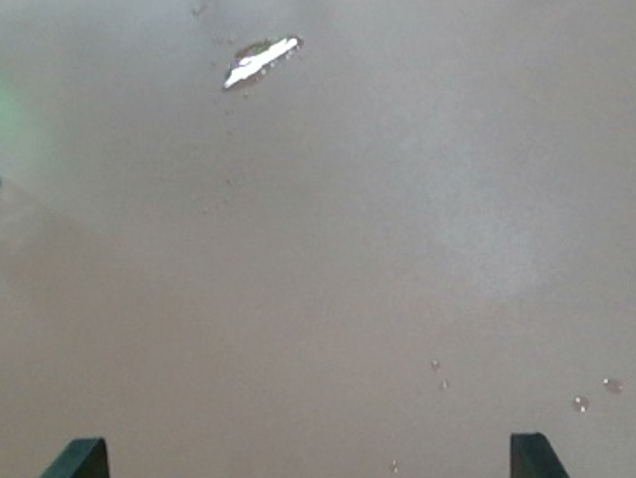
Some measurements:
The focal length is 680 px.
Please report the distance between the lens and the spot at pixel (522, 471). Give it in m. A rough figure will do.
0.14 metres
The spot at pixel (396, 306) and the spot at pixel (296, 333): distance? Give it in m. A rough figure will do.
0.07 metres
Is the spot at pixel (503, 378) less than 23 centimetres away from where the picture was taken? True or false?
false
